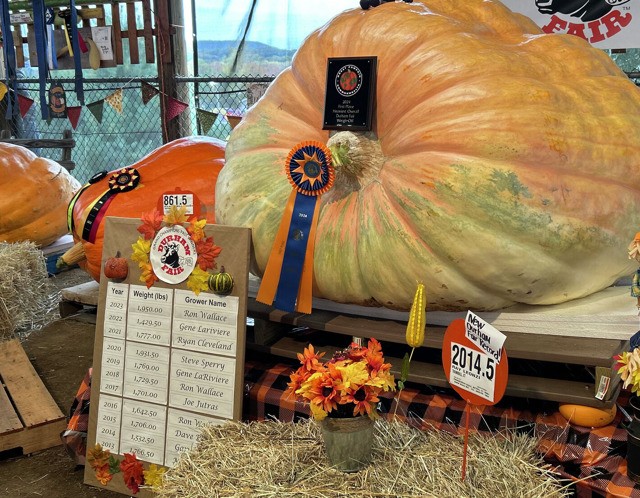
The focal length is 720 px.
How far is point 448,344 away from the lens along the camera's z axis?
160 centimetres

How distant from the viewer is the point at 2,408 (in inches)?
108

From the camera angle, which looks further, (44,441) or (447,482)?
(44,441)

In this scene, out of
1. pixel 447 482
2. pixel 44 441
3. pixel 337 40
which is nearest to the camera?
pixel 447 482

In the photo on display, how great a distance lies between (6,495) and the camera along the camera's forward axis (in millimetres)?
2330

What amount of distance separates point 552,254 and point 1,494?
6.13 feet

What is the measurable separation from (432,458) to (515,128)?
2.86ft

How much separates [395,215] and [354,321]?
0.39 metres

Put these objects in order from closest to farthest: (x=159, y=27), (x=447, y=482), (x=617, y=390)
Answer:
(x=447, y=482) < (x=617, y=390) < (x=159, y=27)

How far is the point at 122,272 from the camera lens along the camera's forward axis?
2.25 metres

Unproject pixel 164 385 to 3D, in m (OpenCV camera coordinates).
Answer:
(-0.47, 0.41, 2.18)

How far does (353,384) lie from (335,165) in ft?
2.51

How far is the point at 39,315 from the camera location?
4.03 m

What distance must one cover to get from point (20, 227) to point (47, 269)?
33 centimetres

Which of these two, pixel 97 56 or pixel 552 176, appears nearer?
pixel 552 176

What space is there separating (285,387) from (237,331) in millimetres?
259

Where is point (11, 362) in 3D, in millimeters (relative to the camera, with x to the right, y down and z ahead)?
(-1376, 504, 3220)

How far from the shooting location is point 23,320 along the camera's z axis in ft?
12.6

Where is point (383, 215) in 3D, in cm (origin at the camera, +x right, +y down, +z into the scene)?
(18, -10, 203)

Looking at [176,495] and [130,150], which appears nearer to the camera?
[176,495]

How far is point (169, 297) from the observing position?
2.19 meters

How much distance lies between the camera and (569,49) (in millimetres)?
2167

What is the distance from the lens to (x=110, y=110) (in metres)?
6.94
